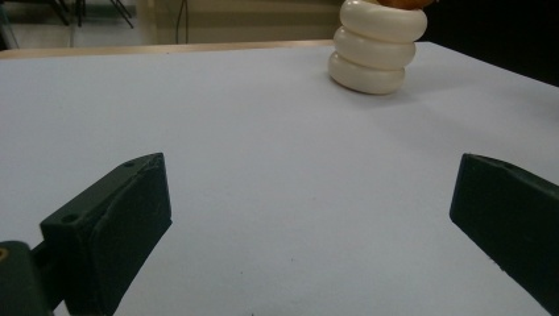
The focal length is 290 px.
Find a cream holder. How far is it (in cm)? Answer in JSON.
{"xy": [381, 29], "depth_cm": 32.1}
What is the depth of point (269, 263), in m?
0.158
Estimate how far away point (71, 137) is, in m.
0.223
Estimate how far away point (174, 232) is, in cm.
16.7
